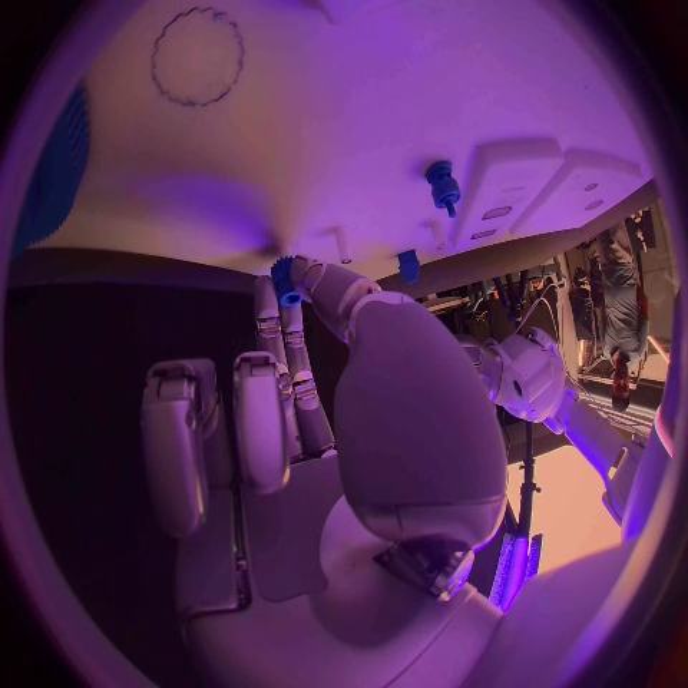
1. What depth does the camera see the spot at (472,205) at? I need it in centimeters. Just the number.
9.3
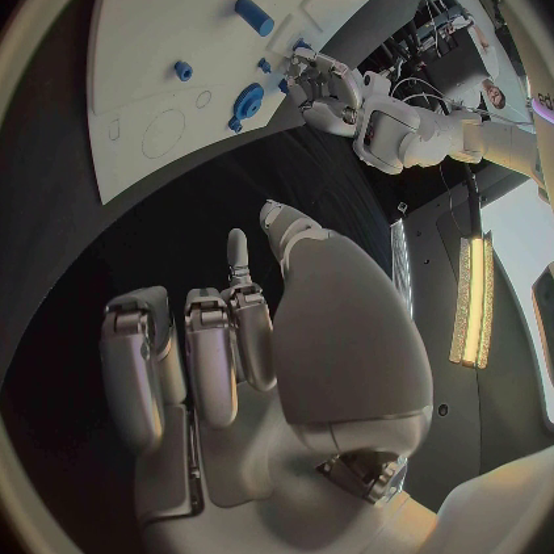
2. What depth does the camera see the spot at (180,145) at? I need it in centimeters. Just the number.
21.0
